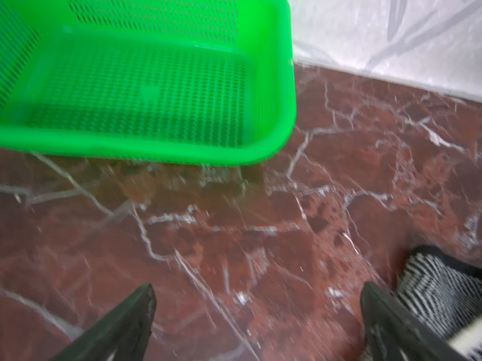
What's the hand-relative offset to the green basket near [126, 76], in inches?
7.5 inches to the left; 3.0 inches up; 10.6 inches forward

